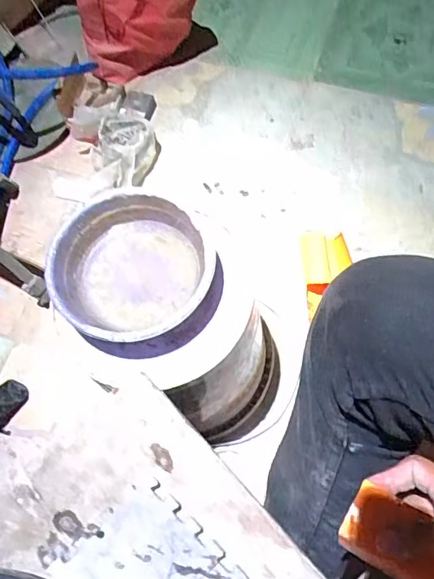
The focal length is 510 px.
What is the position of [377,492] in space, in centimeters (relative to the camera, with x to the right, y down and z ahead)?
(11.9, 15.2, 36.4)

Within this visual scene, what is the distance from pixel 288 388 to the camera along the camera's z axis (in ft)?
3.197

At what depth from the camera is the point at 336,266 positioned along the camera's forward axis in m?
1.027

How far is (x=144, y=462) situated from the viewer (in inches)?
19.88

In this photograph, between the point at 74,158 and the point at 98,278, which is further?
the point at 74,158

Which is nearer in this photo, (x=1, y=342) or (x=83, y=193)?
(x=1, y=342)

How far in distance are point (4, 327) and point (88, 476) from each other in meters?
0.622

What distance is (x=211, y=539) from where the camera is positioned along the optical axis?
0.467 metres

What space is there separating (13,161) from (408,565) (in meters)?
1.158

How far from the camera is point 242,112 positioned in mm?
1195

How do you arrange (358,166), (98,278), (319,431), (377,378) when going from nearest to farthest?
1. (377,378)
2. (319,431)
3. (98,278)
4. (358,166)

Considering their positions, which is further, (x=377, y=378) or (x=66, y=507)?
(x=66, y=507)

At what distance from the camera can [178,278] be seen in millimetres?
672

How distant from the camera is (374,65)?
1204mm

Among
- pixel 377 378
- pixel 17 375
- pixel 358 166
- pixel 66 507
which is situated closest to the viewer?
pixel 377 378

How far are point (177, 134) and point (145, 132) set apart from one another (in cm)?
9.7

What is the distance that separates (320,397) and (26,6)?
1288 millimetres

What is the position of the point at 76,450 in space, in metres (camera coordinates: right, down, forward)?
(-0.143, 0.164, 0.516)

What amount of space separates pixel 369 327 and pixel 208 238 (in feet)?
2.434

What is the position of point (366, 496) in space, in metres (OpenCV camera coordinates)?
(0.111, 0.154, 0.363)

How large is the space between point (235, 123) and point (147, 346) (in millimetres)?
730

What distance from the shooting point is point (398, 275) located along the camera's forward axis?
375mm

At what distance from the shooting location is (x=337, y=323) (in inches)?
15.33
